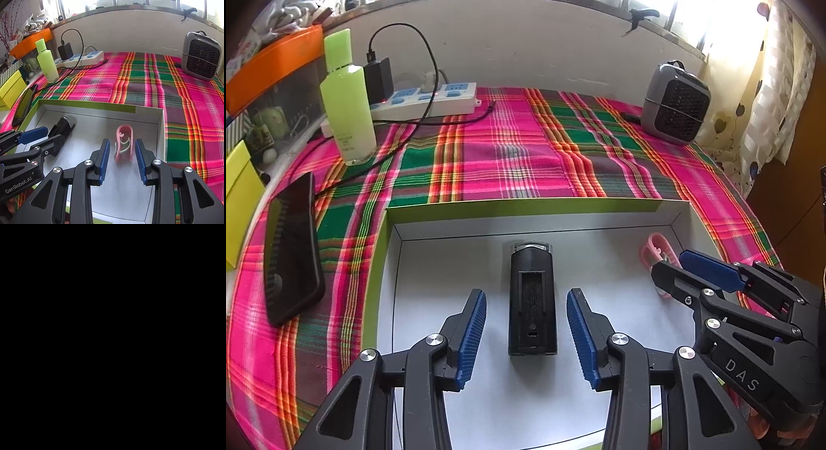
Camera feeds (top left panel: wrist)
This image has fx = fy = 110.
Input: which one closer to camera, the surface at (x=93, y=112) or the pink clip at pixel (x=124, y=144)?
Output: pink clip at pixel (x=124, y=144)
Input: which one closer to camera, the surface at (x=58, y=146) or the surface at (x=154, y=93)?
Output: surface at (x=58, y=146)
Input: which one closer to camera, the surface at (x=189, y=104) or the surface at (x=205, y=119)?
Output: surface at (x=205, y=119)
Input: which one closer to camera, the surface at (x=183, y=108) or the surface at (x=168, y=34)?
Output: surface at (x=183, y=108)
